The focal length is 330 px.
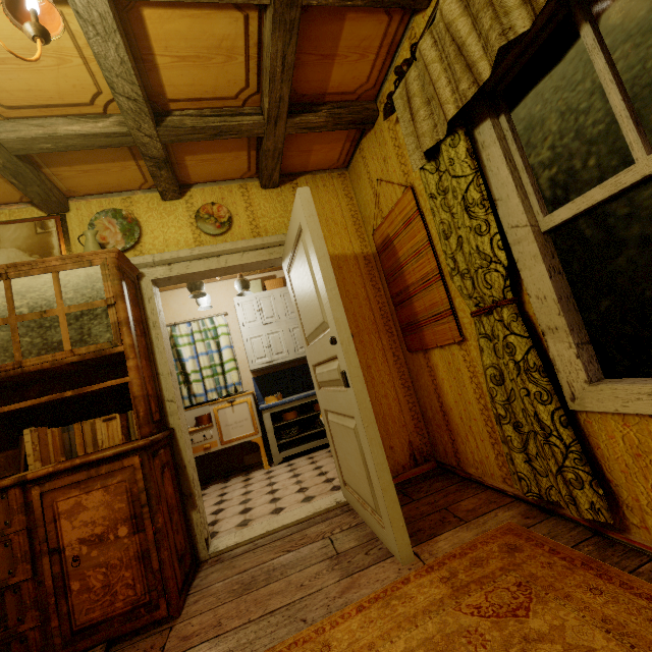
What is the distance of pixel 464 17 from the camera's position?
1.40 meters

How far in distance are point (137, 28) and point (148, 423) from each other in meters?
2.13

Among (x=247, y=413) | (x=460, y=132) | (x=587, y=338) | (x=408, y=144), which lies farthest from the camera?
(x=247, y=413)

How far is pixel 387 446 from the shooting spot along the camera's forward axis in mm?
2787

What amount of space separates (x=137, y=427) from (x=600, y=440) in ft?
7.99

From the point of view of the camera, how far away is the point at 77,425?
208 cm

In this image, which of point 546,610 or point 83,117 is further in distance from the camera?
point 83,117

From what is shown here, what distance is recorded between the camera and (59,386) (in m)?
2.28

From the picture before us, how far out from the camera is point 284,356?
4.87 m

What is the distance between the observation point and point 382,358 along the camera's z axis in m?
2.93

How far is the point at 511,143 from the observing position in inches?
61.2

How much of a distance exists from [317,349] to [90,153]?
2080 millimetres

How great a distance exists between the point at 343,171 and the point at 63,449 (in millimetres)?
3156

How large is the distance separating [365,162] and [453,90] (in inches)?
54.7

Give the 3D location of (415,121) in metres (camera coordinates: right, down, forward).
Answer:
(0.49, -1.12, 1.79)

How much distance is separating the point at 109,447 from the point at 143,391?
1.37 feet

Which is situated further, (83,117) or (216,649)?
(83,117)

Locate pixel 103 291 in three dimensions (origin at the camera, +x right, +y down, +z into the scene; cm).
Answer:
(-144, -22, 211)

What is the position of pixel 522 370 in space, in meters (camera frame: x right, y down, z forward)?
(0.95, 0.21, 1.58)

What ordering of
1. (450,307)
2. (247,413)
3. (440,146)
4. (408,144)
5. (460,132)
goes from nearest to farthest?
(460,132) → (440,146) → (408,144) → (450,307) → (247,413)

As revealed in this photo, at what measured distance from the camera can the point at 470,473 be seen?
7.89 feet

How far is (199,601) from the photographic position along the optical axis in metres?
1.85

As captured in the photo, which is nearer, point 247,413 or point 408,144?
point 408,144
